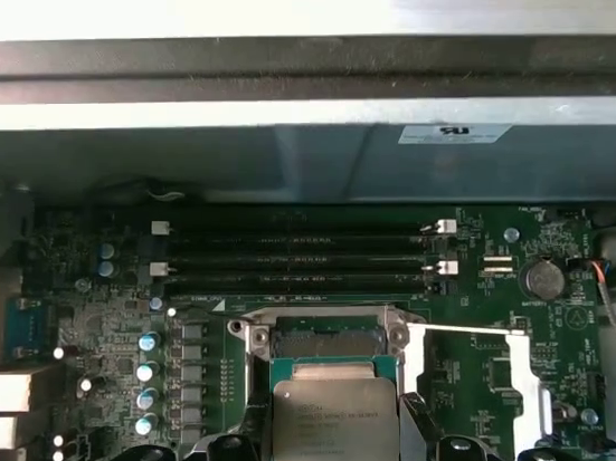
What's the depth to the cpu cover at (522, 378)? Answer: That's 0.177 m.
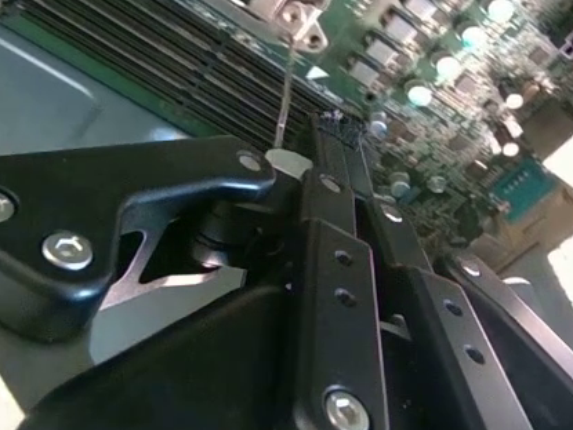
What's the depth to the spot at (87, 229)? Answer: That's 0.077 m.
